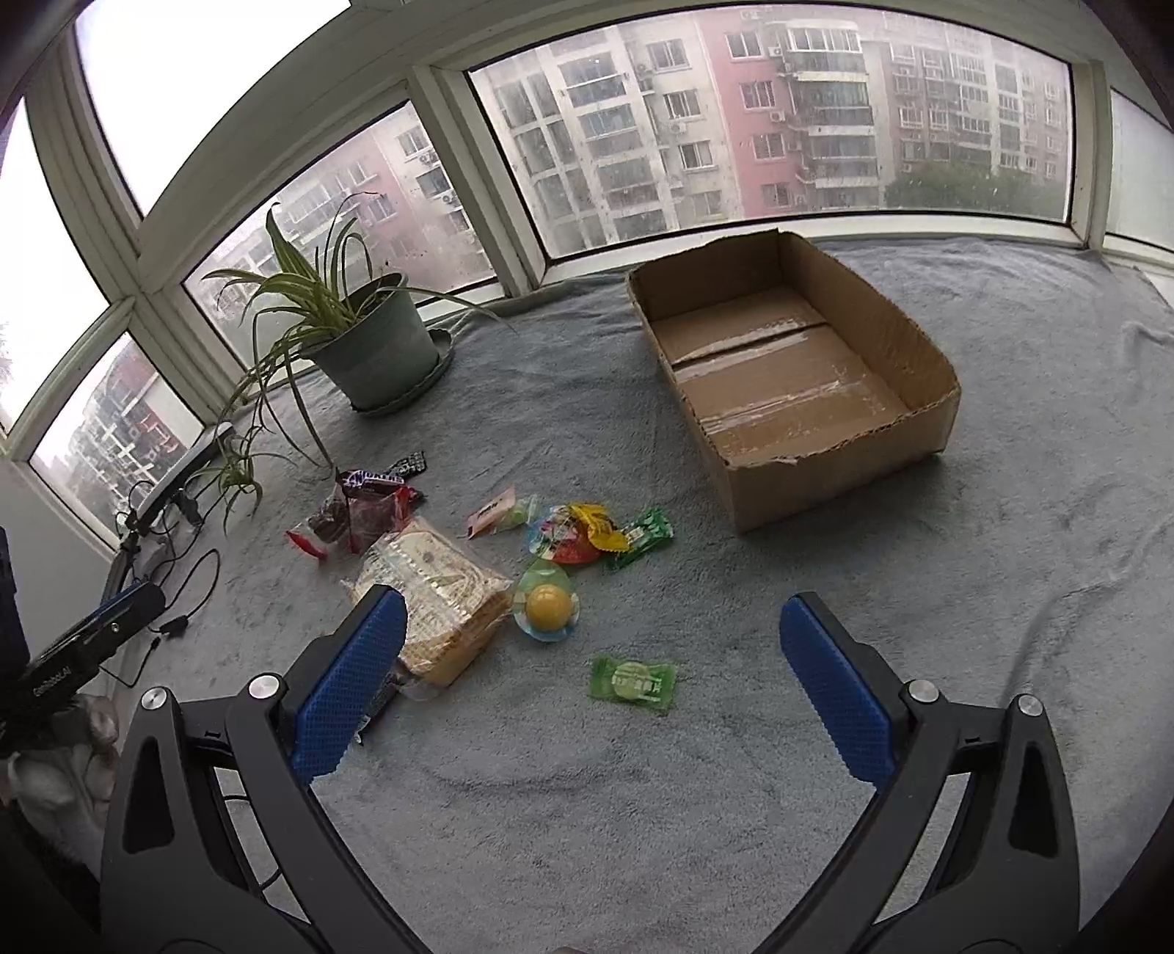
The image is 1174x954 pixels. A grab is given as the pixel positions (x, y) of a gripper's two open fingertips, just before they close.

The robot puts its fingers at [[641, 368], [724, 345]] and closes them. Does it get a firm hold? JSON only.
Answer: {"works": true}

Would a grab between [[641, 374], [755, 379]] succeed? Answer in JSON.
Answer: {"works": false, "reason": "off_balance"}

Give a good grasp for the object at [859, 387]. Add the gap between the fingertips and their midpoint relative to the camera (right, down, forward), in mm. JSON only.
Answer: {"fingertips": [[641, 396], [749, 358]], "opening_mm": 84, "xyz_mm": [76, -62, 309]}

